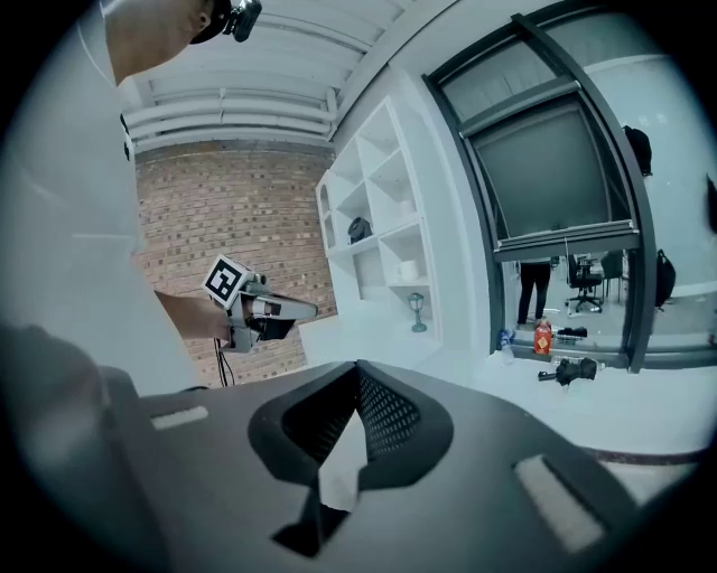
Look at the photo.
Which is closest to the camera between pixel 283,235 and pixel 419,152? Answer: pixel 419,152
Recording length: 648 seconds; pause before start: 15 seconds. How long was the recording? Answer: 648 seconds
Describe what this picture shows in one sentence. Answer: A fisheye view past a dark gripper shows a person in a pale top holding a device with a square black-and-white marker, in a room with white shelves and a window.
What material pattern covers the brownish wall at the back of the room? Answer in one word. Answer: Brick
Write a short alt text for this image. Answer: Wide-angle gripper camera view of a room with a person, shelving and a large dark-framed window.
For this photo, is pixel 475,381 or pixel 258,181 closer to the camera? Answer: pixel 475,381
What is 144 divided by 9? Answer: It is 16
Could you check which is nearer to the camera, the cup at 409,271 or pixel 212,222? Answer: the cup at 409,271
